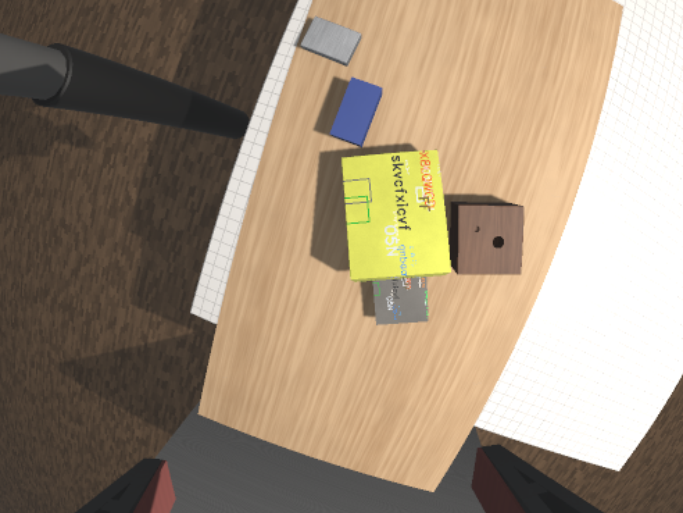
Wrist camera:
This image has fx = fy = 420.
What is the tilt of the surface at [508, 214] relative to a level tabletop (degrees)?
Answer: roughly 0°
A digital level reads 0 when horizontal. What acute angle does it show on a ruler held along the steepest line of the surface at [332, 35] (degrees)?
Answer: roughly 0°
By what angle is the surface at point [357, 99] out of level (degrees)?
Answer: roughly 0°
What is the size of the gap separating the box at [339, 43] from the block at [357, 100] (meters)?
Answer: roughly 0.021m
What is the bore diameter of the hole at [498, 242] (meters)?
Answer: roughly 0.012m
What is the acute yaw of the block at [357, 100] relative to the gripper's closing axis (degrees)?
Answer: roughly 68°
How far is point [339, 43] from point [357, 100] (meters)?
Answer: roughly 0.071m
